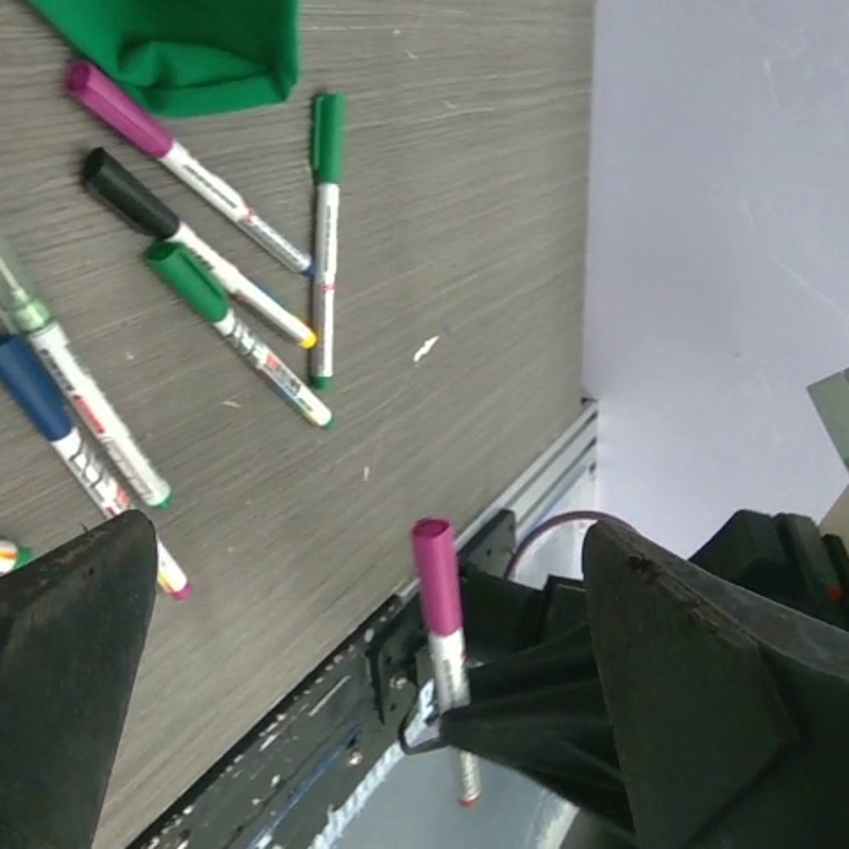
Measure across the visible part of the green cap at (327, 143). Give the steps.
Real size ≈ 3.9 cm
Opposite edges: (326, 181), (329, 94)
Size in pixels = √((329 - 326)² + (181 - 94)²) = 87 px
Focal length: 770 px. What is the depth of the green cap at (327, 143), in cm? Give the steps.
Depth = focal length · real size / size in pixels = 770 · 3.9 / 87 = 34.5 cm
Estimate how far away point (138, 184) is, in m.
0.273
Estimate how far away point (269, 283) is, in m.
0.352
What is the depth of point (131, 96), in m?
0.265
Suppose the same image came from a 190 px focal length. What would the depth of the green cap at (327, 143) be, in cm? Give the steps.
Depth = focal length · real size / size in pixels = 190 · 3.9 / 87 = 8.5 cm
